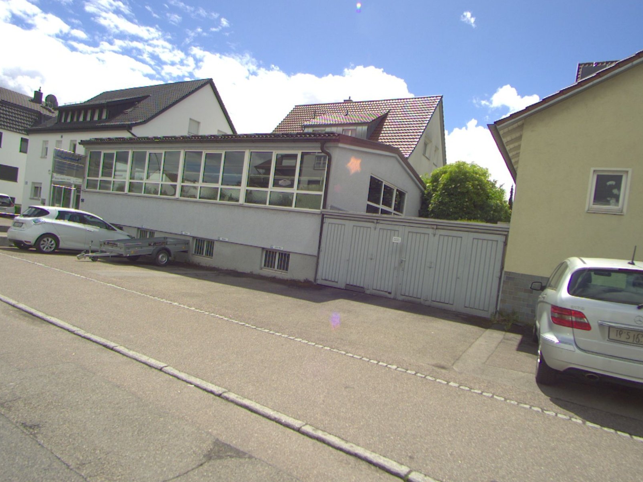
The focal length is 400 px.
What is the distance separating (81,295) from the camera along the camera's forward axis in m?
7.29

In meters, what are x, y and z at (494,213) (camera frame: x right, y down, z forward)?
(7.68, -1.15, 17.48)

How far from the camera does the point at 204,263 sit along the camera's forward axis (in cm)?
1480

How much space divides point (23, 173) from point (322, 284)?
1586 inches

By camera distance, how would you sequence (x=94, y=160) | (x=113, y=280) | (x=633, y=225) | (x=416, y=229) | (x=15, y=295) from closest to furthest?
(x=15, y=295), (x=633, y=225), (x=113, y=280), (x=416, y=229), (x=94, y=160)

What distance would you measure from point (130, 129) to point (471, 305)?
24.7 m

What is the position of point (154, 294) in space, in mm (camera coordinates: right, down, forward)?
(-3314, 1027, 7884)

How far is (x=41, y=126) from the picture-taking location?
3472 centimetres

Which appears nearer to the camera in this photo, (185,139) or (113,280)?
(113,280)

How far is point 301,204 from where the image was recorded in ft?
46.9

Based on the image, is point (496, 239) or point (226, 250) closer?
point (496, 239)

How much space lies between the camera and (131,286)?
27.8ft

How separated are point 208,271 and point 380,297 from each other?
6235 mm

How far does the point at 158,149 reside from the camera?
54.3ft

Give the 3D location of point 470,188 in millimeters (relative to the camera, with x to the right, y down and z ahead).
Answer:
(6417, -2157, 17053)

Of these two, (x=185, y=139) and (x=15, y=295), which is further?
(x=185, y=139)

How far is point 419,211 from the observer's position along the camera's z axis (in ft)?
62.9

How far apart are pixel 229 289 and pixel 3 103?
41.5 metres

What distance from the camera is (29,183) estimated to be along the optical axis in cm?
3338

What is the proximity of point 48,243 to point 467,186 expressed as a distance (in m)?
16.0

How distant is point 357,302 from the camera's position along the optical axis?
9682 mm

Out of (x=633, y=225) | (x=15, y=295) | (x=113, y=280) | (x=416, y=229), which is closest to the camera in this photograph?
(x=15, y=295)

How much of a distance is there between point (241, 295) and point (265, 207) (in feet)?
16.0
